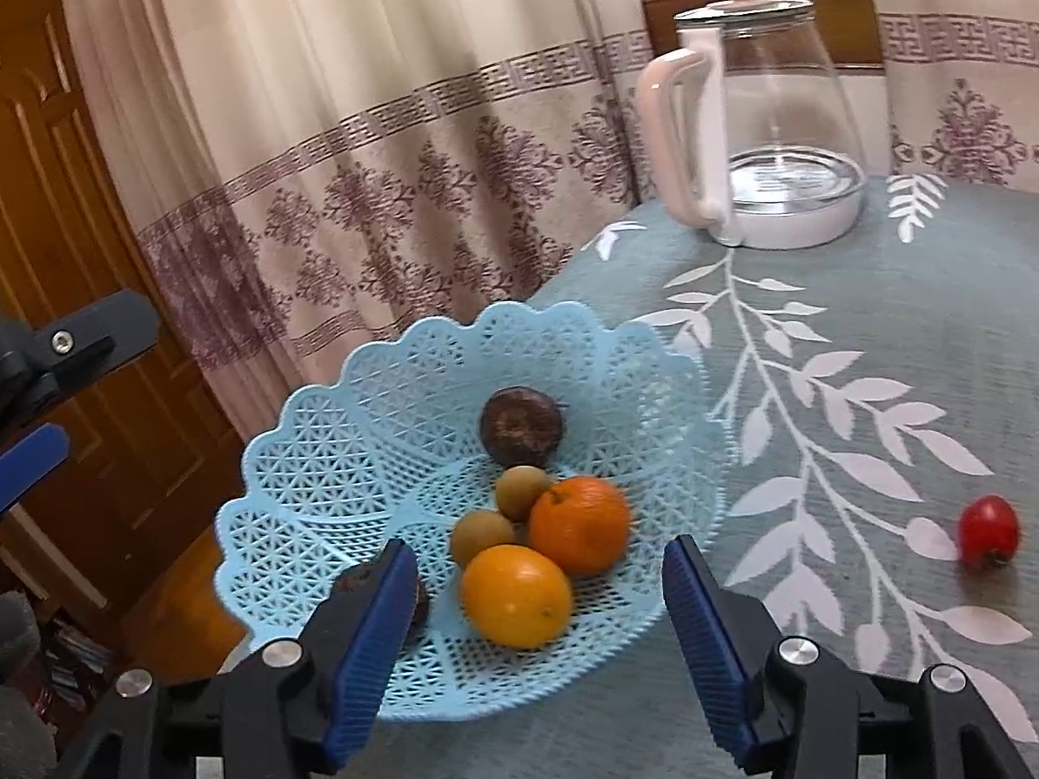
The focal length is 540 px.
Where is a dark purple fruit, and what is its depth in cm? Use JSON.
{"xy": [523, 423], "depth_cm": 25.7}
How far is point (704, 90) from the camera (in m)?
0.316
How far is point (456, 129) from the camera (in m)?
0.642
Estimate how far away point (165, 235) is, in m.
1.080
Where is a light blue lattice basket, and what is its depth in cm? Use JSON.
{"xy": [368, 459], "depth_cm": 27.4}
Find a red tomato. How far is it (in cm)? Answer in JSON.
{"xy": [991, 521], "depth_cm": 14.2}
